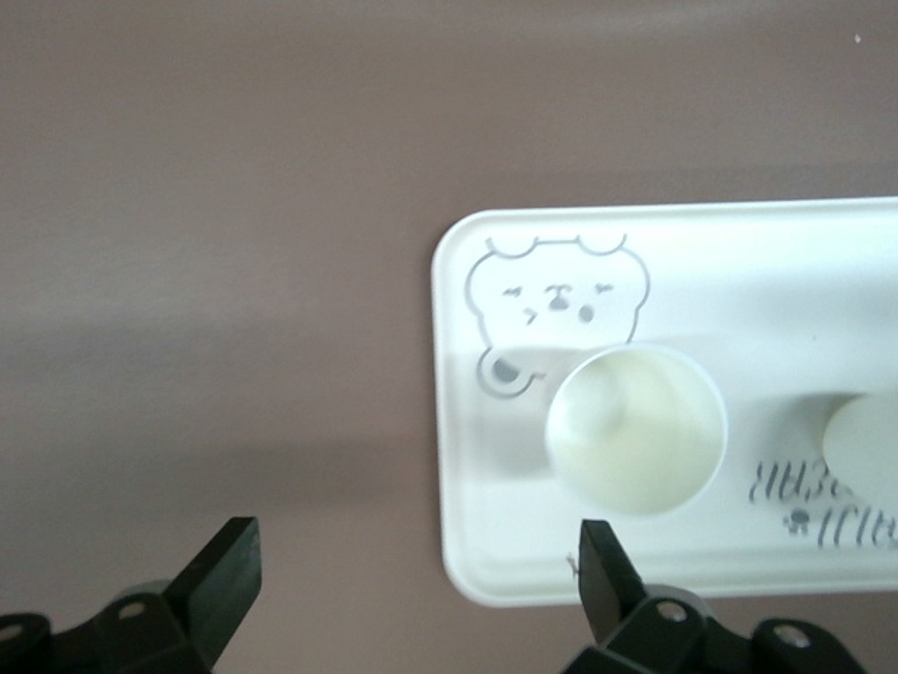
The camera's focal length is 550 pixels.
<question>Give an estimate of the distance between the cup located at (637,413) and the tray located at (778,294).</question>
<answer>10.4 cm</answer>
<question>How much jaw opening does the cup located at (637,413) require?</question>
<answer>9.6 cm</answer>
<question>Checking: how far is the tray from my camera right now?</question>
<answer>30.6 cm</answer>
<question>distance from camera to the cup located at (637,413)?</question>
<answer>31.0 cm</answer>
